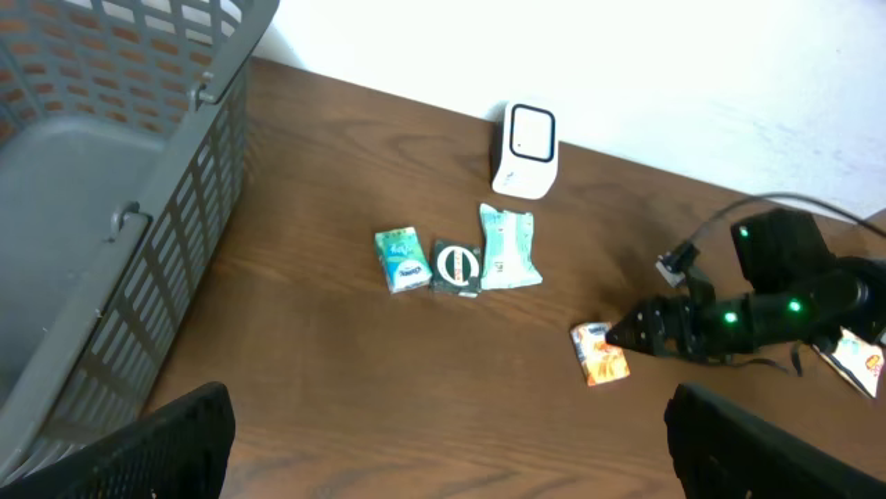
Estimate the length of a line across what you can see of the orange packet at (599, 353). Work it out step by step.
True size: about 7.7 cm
Edges: (590, 323), (609, 381)
Size in pixels = sqrt((609 - 590)^2 + (381 - 323)^2) = 61 px
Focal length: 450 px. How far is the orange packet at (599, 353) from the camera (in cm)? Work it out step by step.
Depth = focal length * true size / size in pixels = 450 * 7.7 / 61 = 56.8 cm
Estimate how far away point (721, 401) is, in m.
0.080
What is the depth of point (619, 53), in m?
0.638
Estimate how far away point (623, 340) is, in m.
0.530
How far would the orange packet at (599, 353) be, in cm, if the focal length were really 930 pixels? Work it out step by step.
Depth = focal length * true size / size in pixels = 930 * 7.7 / 61 = 117.4 cm
